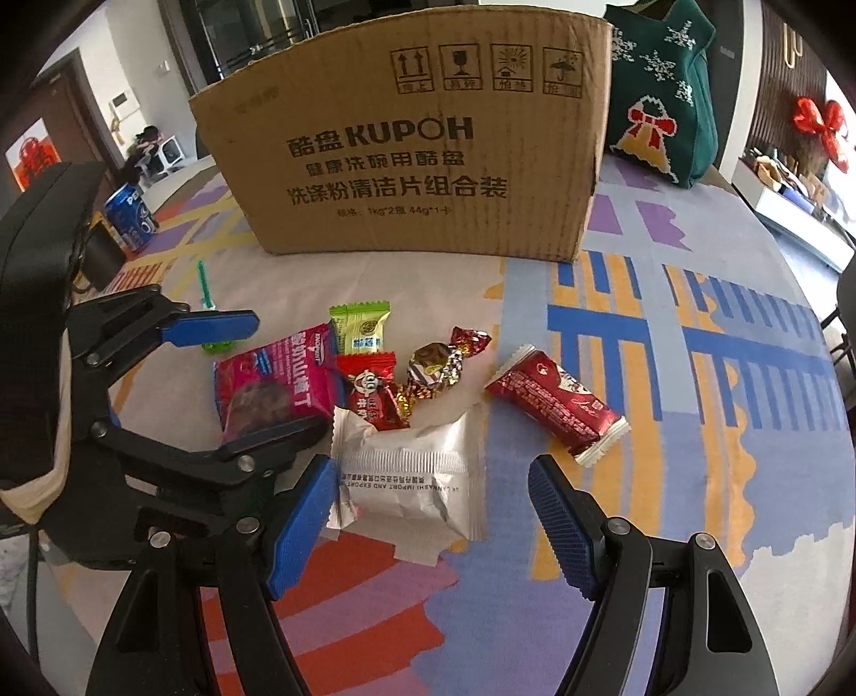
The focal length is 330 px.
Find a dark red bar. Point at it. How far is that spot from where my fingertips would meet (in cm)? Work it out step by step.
Where the fingertips would meet: pixel (435, 459), depth ≈ 12.9 cm
Dark red bar: pixel (557, 407), depth ≈ 12.0 cm
Forward = object depth - fingertip depth = 12.0 - 12.9 = -0.9 cm
Right of the fingertips ≈ 4.6 cm
Down from the fingertips ≈ -2.2 cm
Straight-line distance = √(forward² + right² + down²) = √((-0.9)² + 4.6² + (-2.2)²) = 5.2 cm
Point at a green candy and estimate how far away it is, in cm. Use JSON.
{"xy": [361, 327], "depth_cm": 15.1}
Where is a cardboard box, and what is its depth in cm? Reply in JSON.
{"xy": [418, 150], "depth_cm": 13.3}
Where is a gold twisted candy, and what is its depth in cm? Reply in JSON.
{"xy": [434, 364], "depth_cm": 13.8}
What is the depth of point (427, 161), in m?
0.138
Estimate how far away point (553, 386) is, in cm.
12.3
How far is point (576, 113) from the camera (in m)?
0.098
